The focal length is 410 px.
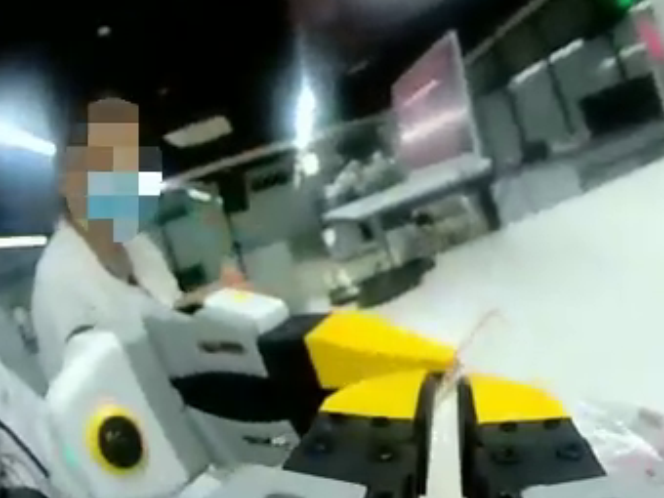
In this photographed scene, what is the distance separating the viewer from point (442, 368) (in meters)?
0.117

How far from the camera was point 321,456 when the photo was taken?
7.4cm

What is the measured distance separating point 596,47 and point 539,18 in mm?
724

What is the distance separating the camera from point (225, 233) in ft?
13.336

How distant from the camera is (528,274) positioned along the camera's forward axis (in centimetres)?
45.2

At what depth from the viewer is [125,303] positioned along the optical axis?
63.7 cm

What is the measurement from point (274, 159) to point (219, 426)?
4585 mm

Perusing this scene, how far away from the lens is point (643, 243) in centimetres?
36.1

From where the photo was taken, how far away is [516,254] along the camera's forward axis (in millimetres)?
554

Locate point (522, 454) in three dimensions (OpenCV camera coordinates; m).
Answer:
(0.034, 0.042, 0.069)

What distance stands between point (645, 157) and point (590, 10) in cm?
168.4

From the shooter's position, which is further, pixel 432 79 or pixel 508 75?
pixel 508 75

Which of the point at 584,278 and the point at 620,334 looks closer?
the point at 620,334

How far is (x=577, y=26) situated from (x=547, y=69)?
1.869 feet

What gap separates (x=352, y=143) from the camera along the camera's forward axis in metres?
4.503

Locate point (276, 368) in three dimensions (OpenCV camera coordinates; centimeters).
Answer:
(-1.9, 3.9, 13.1)

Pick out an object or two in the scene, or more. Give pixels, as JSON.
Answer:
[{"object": "bag", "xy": [651, 450]}]

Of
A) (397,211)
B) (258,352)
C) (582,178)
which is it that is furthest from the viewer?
(582,178)
